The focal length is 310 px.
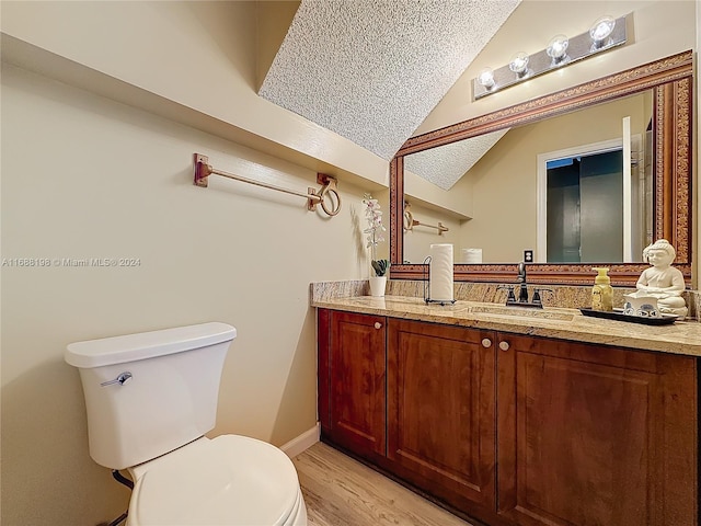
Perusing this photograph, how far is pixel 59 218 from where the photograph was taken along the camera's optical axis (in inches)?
39.9

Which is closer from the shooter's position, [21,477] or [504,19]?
[21,477]

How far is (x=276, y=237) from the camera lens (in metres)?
1.65

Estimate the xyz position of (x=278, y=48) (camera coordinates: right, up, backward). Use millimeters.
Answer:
(-317, 945, -1378)

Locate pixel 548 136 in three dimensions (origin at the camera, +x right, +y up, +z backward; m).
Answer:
(1.04, 0.66, -1.64)

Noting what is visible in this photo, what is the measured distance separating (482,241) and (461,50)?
3.60 ft

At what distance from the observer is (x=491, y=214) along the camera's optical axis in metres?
1.83

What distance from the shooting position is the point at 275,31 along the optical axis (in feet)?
4.60

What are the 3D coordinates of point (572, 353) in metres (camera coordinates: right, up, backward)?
(0.73, -0.30, -1.02)

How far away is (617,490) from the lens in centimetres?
95

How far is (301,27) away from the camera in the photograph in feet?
4.42

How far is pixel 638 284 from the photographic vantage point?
4.20 feet

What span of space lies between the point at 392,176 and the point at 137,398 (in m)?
1.87

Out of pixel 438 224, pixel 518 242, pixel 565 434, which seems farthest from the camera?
pixel 438 224

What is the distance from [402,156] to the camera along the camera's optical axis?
2.17 meters

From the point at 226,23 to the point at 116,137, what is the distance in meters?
0.69

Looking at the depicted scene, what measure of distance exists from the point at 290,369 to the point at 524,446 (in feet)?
3.73

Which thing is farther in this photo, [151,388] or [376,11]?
[376,11]

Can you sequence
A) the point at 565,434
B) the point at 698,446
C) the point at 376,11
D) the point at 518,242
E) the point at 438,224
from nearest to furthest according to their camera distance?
the point at 698,446 → the point at 565,434 → the point at 376,11 → the point at 518,242 → the point at 438,224

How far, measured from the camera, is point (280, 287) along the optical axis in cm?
167

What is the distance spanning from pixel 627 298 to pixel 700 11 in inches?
45.3

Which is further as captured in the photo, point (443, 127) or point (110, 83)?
point (443, 127)

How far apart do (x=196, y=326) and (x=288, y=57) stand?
1.25m
